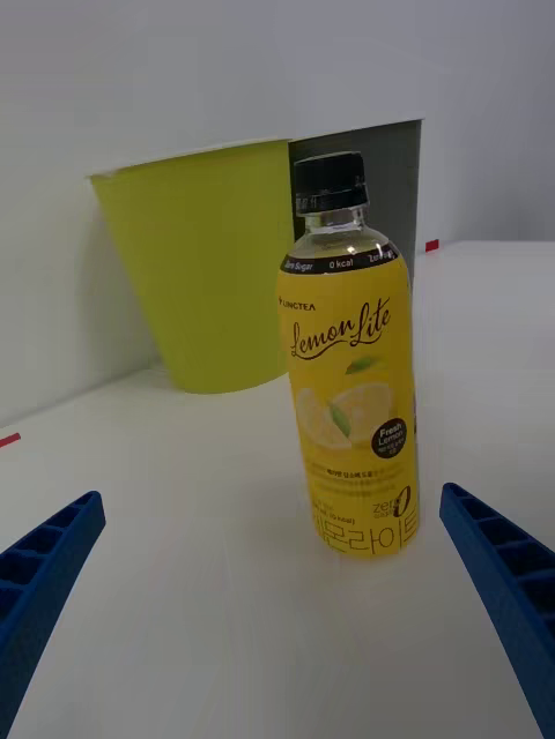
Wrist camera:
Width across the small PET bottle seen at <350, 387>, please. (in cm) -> 6 cm
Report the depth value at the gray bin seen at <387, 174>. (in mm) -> 504 mm
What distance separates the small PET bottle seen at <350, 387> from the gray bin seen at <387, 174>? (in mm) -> 386 mm
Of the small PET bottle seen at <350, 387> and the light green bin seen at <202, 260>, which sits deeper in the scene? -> the light green bin
